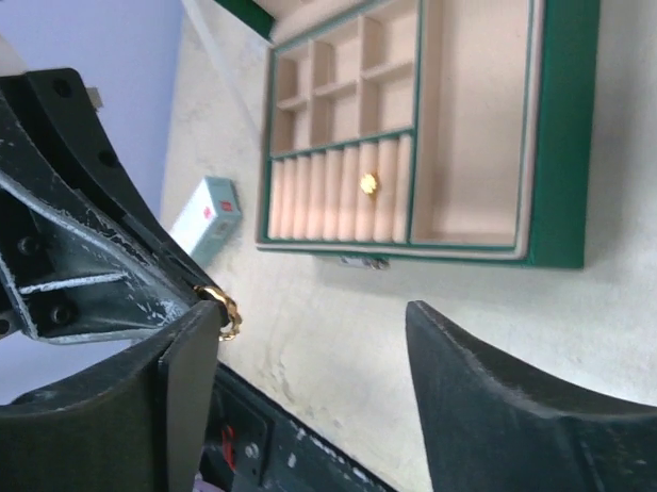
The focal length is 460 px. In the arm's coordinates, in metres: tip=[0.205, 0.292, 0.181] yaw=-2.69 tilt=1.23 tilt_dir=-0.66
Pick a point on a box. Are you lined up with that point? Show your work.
Box: pixel (425, 162)
Going straight down, the gripper lands at: (554, 310)
Error right in the image ≈ -0.042 m
Error up in the image ≈ 0.084 m
Image right, in the arm's axes = (cos(yaw), sin(yaw)) = (cos(-2.69), sin(-2.69)) = (-0.900, -0.436)
Image up, in the arm's axes = (-sin(yaw), cos(yaw)) = (0.436, -0.900)
Move = error right * image right + error up * image up = -0.042 * (-0.900, -0.436) + 0.084 * (0.436, -0.900) = (0.074, -0.057) m
Target = tip + move = (0.205, 0.292) + (0.074, -0.057) = (0.279, 0.235) m
Length of the move = sqrt(0.074^2 + (-0.057)^2) = 0.093 m
Lined up (within 0.02 m)? 0.093 >= 0.02, so no
